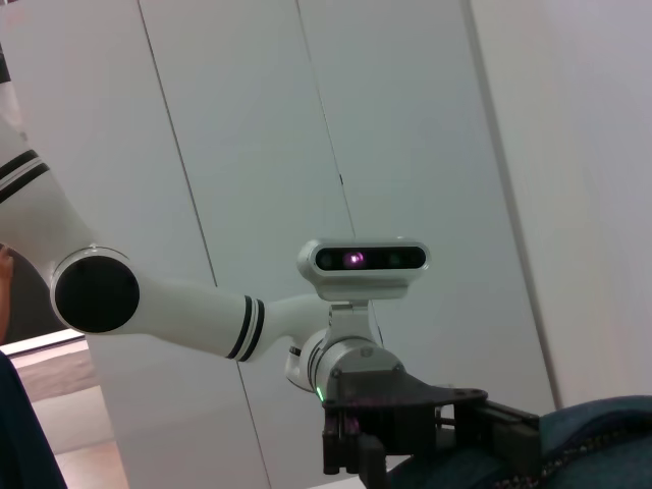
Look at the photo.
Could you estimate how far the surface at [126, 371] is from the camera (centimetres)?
Approx. 153.1 cm.
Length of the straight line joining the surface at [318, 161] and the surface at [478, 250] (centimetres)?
Approx. 43.3 cm.
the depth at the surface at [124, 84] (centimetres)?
Approx. 146.7 cm.
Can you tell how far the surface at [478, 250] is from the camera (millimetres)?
Approx. 1463 mm.
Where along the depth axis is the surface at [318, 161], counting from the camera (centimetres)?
Approx. 146.1 cm.
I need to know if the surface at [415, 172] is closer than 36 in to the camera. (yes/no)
No.
